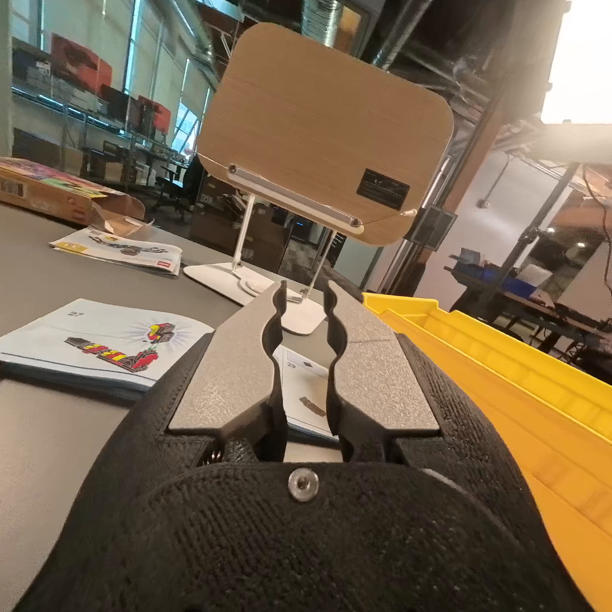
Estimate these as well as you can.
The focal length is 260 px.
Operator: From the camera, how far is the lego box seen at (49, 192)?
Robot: About 36.8 cm.
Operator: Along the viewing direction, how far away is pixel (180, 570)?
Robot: About 4.0 cm.
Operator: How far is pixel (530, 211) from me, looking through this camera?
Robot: About 450.5 cm.
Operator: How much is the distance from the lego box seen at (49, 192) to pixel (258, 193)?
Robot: About 29.7 cm.
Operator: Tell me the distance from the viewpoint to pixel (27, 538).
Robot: About 10.3 cm.
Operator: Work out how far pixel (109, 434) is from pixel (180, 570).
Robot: About 14.8 cm.
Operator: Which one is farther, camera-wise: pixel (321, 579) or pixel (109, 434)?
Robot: Pixel (109, 434).
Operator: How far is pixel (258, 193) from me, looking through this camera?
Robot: About 37.5 cm.
